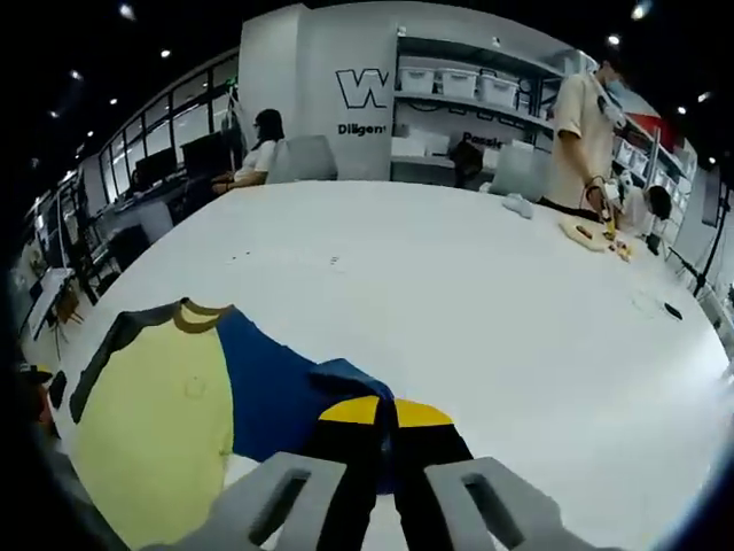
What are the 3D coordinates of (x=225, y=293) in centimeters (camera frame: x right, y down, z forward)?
(-27.2, 1.1, 36.1)

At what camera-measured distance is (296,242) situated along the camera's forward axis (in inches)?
19.41

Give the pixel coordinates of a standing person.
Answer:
(579, 132)

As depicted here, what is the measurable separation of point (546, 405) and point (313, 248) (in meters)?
0.48

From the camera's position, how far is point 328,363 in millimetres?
262

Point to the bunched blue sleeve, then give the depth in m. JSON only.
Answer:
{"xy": [294, 386], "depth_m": 0.239}

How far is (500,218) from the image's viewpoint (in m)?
0.65

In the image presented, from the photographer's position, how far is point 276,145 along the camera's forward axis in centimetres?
140.5

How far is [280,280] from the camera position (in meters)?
0.39

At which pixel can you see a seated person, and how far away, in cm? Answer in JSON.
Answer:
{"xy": [263, 149], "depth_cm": 134.1}

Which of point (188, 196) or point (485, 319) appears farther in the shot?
point (188, 196)

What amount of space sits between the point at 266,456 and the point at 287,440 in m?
0.03

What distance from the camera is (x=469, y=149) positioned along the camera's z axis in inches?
67.07

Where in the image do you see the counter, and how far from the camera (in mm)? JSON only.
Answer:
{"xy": [459, 287], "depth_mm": 385}

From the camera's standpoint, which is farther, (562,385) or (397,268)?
(397,268)

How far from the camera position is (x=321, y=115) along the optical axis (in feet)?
6.52

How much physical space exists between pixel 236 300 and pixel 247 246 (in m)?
0.19

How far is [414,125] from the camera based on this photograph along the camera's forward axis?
2.00 metres

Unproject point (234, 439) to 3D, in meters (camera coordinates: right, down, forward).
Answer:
(-0.150, 0.156, 0.178)

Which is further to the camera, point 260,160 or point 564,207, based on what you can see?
point 260,160

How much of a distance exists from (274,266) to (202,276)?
16.9cm
